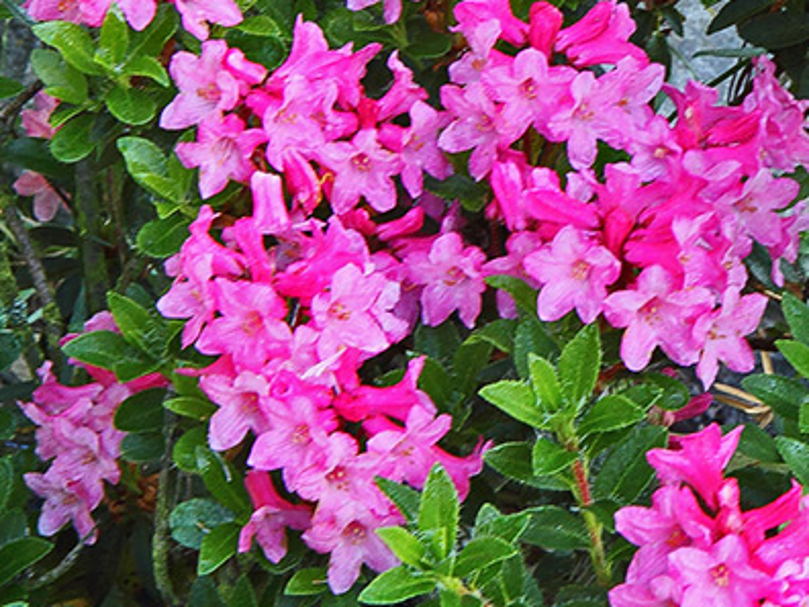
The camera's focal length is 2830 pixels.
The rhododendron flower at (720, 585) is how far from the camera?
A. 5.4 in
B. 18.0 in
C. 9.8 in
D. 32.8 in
D.
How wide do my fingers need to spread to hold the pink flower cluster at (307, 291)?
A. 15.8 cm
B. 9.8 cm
B.
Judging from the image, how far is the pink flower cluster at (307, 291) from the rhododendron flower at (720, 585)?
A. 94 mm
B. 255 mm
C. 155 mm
C.
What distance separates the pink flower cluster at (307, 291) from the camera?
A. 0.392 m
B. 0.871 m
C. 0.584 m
B.
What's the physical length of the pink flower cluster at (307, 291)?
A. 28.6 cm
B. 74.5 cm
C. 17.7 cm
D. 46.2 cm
C.
